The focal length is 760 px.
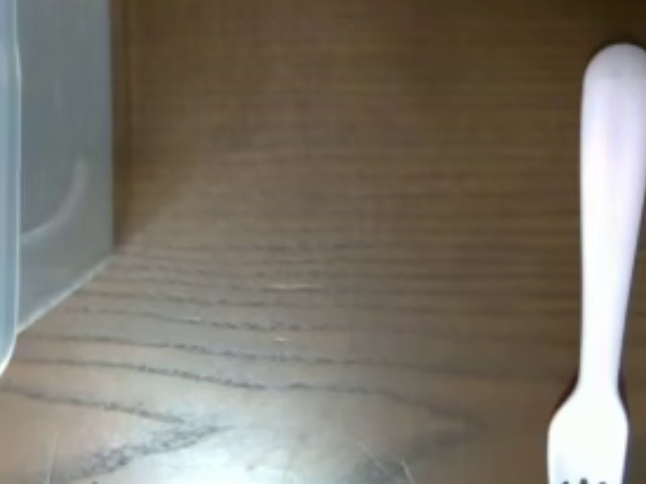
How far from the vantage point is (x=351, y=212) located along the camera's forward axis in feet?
0.789

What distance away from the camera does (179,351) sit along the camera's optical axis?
0.824 feet

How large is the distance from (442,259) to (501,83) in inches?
2.22

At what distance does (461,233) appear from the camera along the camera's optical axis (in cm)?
23.9

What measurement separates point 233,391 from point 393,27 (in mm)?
126

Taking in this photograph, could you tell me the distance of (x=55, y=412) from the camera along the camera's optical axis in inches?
10.13

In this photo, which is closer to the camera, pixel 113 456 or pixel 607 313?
pixel 607 313

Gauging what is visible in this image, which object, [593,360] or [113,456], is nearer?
[593,360]

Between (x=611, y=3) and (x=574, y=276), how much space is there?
8.2 cm

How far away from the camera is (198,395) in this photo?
0.253m

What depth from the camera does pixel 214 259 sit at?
246 mm

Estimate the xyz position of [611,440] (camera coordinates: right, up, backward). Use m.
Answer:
(0.094, -0.064, -0.240)

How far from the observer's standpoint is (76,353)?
0.833 ft

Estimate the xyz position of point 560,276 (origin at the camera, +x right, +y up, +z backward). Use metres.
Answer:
(0.075, -0.011, -0.238)

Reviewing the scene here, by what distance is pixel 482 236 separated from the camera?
0.238 metres

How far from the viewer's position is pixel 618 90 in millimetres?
223

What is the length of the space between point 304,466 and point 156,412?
5.3 centimetres

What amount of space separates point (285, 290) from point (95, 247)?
0.205ft

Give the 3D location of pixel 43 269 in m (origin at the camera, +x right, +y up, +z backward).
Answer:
(-0.087, -0.009, -0.240)

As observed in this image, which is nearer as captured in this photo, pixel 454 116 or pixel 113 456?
pixel 454 116

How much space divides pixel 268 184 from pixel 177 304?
4.9 cm
